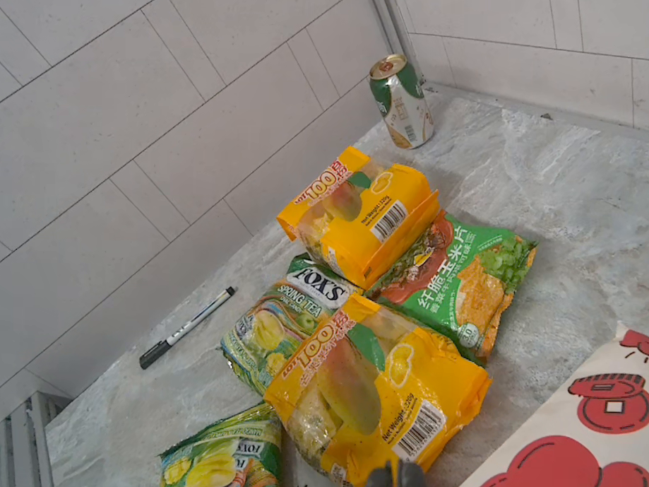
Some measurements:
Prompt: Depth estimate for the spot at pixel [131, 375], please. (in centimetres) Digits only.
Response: 66.5

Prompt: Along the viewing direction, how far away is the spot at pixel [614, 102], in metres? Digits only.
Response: 0.533

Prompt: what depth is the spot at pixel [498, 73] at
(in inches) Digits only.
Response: 26.4

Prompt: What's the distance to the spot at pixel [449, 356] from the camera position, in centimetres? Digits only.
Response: 40.1

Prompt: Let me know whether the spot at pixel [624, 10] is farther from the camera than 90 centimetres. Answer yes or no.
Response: no

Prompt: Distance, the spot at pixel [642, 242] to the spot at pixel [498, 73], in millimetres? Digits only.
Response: 352

